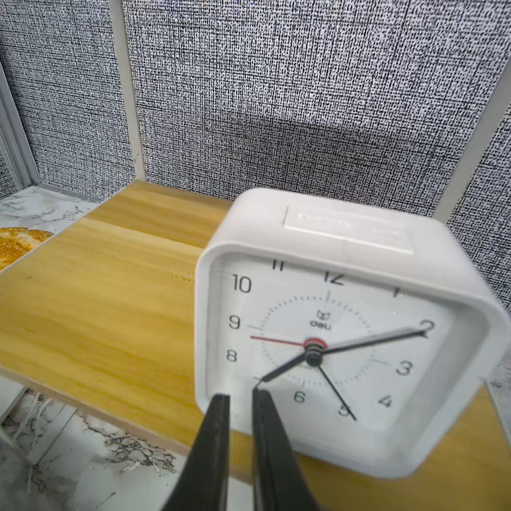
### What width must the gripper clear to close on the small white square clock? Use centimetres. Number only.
8.7

